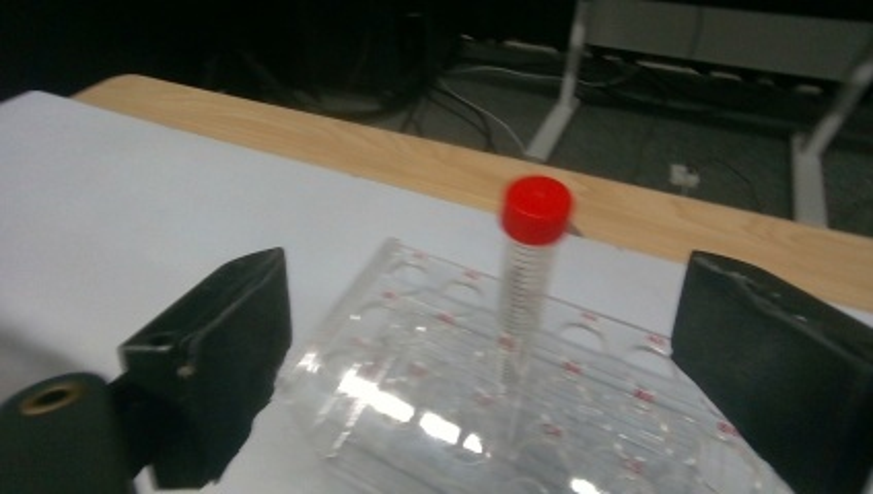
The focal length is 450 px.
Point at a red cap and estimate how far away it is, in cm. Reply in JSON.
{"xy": [538, 202], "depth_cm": 12.8}
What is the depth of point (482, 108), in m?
1.663
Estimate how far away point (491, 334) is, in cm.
16.3
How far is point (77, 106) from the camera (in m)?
0.449
